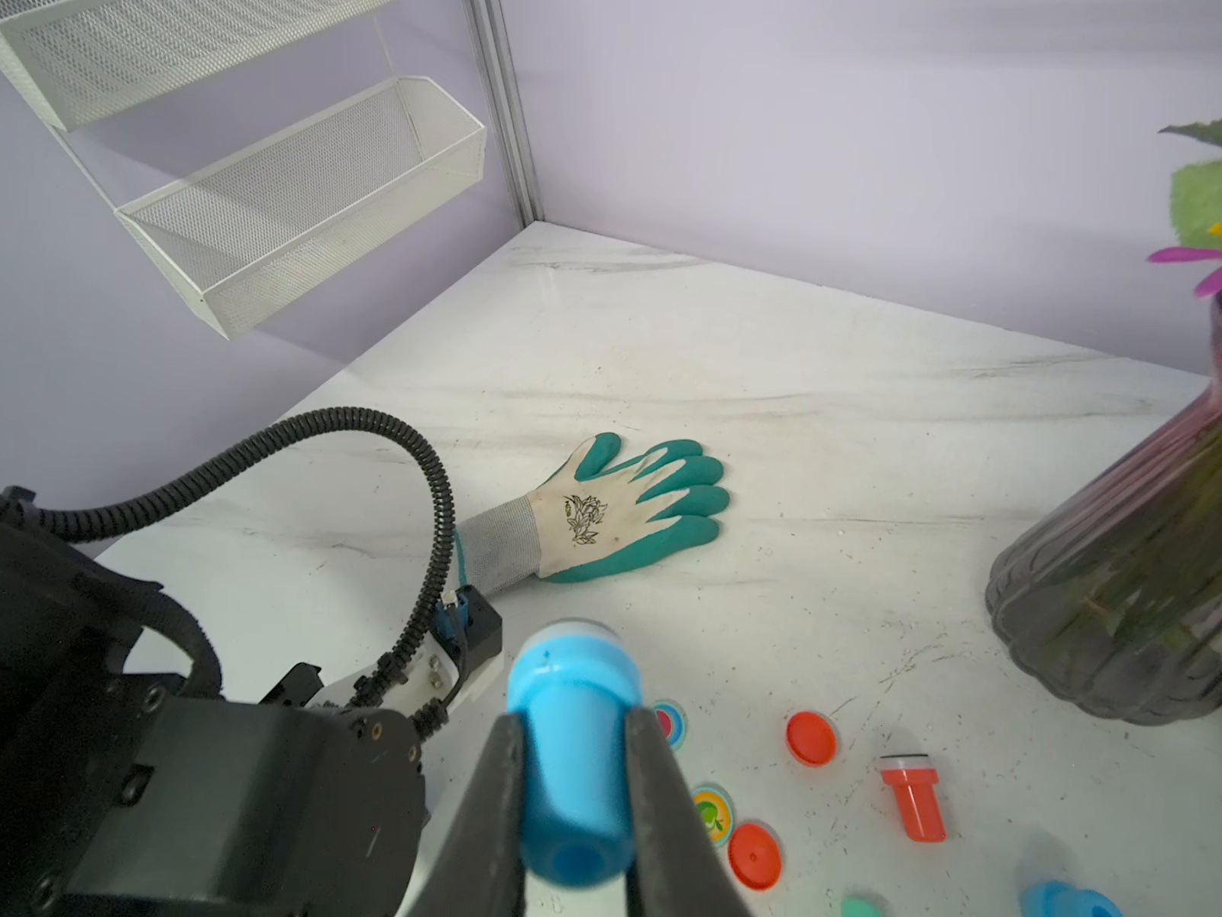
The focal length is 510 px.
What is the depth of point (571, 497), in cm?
43.3
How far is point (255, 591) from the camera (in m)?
0.451
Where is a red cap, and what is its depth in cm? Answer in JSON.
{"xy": [811, 733], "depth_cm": 30.1}
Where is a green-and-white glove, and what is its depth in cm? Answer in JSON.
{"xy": [602, 520], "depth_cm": 41.4}
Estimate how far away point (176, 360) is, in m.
0.547
